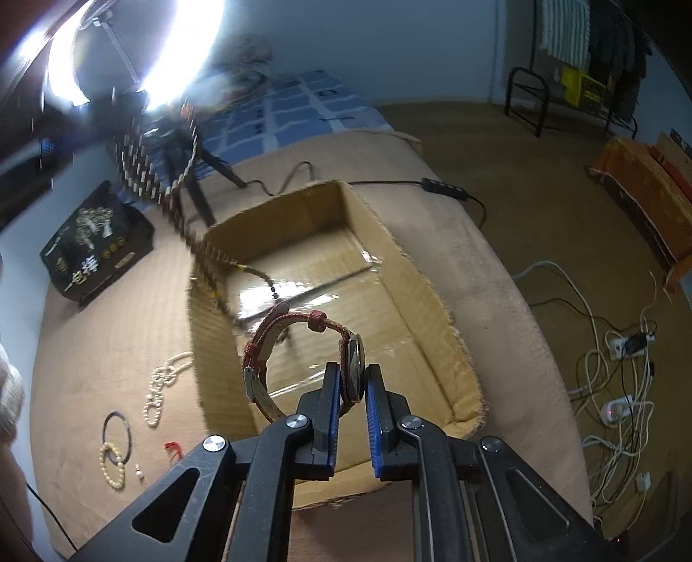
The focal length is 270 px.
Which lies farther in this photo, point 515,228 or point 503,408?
point 515,228

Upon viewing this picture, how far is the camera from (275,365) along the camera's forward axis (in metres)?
0.227

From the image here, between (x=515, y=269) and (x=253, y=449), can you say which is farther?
(x=515, y=269)

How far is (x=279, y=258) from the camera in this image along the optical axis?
0.287m

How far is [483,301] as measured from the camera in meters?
0.243

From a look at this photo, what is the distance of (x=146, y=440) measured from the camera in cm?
20.1

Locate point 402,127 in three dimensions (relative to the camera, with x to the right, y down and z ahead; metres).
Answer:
(0.268, -0.868, 1.116)

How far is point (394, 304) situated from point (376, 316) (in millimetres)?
20

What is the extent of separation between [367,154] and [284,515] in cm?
46.2

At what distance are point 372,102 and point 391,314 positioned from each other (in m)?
1.632

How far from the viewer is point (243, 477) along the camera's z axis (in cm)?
6.5

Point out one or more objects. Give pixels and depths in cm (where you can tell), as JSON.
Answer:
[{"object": "cardboard box", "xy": [433, 303], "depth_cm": 18.2}, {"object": "cream bead bracelet", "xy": [113, 463]}, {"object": "dark red strap", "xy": [277, 324], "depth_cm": 12.3}, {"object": "pearl string", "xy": [161, 381]}, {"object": "black bag", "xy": [95, 251]}, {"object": "wristwatch", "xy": [353, 368], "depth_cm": 11.2}]

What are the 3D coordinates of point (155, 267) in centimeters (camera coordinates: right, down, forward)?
(-30.4, -5.1, 33.6)

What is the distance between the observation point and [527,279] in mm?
601

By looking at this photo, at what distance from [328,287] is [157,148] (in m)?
0.305

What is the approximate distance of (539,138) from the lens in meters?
1.020

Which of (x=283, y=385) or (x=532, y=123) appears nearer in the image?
(x=283, y=385)

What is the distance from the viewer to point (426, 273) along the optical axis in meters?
0.267
